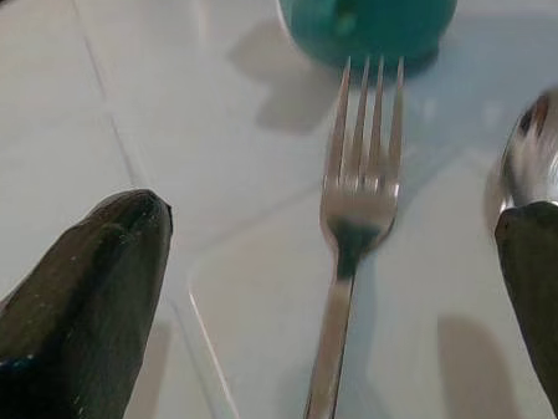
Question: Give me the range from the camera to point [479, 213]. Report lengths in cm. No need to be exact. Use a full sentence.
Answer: The distance between the lens and point [479, 213] is 14 cm.

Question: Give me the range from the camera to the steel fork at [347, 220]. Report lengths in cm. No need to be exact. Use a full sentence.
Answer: The distance between the lens and the steel fork at [347, 220] is 14 cm.

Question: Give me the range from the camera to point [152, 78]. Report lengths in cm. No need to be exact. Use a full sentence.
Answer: The distance between the lens and point [152, 78] is 23 cm.

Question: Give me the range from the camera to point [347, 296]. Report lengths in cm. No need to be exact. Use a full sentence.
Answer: The distance between the lens and point [347, 296] is 13 cm.

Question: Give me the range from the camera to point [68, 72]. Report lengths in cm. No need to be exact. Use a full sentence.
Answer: The distance between the lens and point [68, 72] is 24 cm.

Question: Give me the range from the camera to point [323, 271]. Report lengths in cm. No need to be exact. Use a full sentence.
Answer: The distance between the lens and point [323, 271] is 13 cm.

